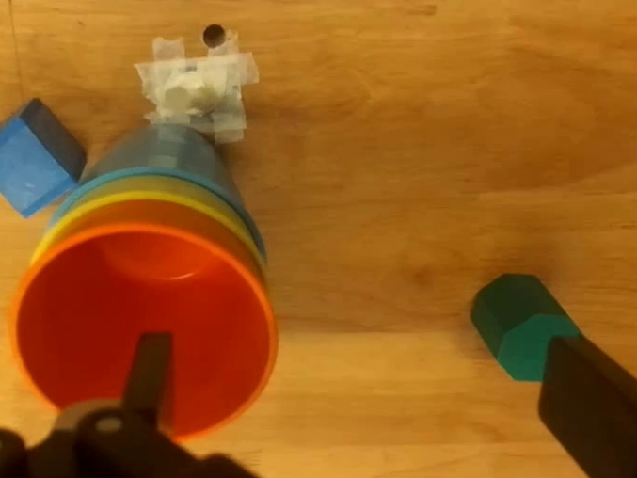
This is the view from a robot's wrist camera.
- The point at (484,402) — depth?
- 389 millimeters.
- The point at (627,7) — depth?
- 305 millimeters.
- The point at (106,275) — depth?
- 245 millimeters.
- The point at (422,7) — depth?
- 291 millimeters.
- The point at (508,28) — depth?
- 301 millimeters.
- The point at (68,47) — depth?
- 274 millimeters.
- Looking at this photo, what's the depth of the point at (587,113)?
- 323 millimeters.
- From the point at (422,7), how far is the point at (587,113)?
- 90 millimeters.
